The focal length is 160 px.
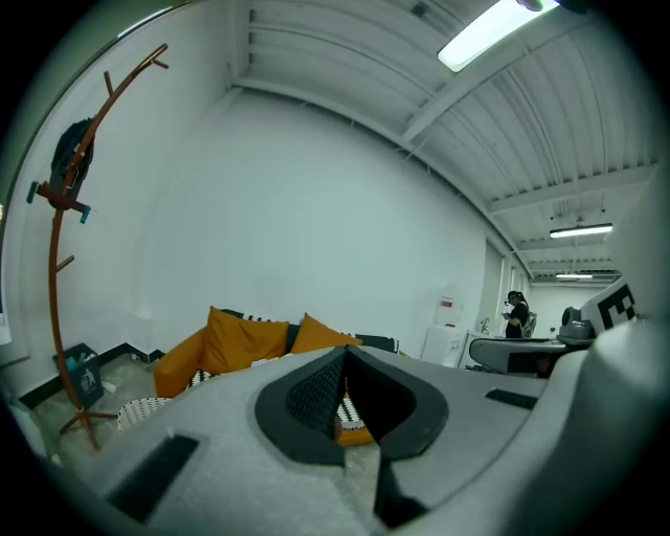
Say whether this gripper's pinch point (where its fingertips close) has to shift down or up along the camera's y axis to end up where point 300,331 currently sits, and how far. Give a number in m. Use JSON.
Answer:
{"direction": "down", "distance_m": 0.354}

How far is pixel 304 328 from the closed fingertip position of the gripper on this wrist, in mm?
1002

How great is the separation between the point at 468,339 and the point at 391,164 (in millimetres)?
2673

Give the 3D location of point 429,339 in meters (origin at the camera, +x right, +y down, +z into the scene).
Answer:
(1.020, 0.781, 1.558)

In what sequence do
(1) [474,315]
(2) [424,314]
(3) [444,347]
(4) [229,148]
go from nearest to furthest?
(4) [229,148], (3) [444,347], (2) [424,314], (1) [474,315]

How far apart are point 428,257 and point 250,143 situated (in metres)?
2.098

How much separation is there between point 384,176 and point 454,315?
1.658 meters

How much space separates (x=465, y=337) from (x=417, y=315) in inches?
50.44

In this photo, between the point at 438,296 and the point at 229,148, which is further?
the point at 438,296

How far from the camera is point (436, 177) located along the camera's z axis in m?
1.771

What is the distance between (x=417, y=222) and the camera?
5.245 ft

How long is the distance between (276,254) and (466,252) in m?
2.443

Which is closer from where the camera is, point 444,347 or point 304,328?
point 304,328

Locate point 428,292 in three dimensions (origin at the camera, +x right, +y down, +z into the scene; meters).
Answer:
(1.002, 0.248, 1.625)

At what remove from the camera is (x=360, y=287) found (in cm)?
134.9

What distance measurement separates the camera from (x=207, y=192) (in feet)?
3.107

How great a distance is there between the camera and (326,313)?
1243mm

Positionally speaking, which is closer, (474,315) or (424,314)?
(424,314)

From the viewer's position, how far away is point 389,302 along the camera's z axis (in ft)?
4.742

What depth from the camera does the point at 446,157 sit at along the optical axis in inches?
60.55

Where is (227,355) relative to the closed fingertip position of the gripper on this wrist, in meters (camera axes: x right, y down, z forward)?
(-0.616, 0.411, 0.587)

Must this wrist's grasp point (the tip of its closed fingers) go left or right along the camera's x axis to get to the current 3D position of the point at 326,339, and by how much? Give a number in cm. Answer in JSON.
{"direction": "left", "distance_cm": 9.7}

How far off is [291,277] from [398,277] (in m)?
0.989

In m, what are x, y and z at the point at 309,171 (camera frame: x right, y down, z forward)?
(-0.258, -0.863, 1.227)

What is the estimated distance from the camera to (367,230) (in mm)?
1391

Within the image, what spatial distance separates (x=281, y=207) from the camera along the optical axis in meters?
1.149

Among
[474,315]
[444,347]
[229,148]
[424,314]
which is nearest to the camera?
[229,148]
